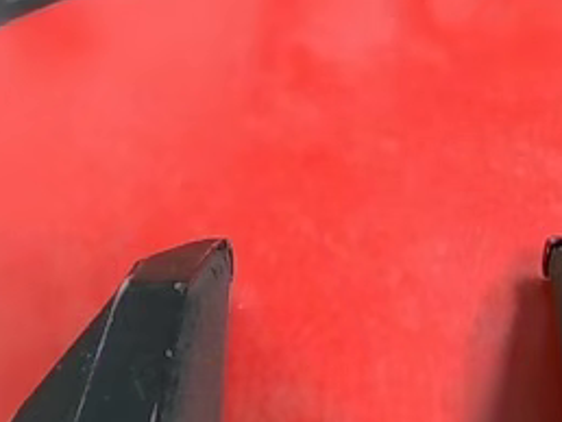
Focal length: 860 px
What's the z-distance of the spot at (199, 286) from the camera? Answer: 87 mm
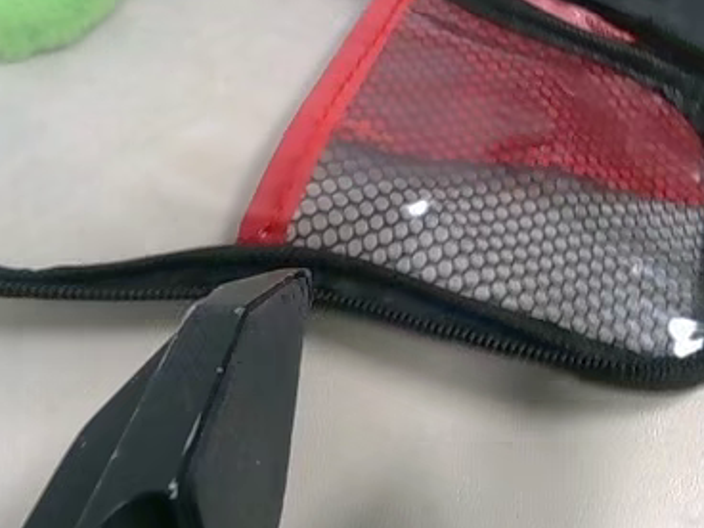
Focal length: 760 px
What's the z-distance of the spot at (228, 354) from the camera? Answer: 74 mm
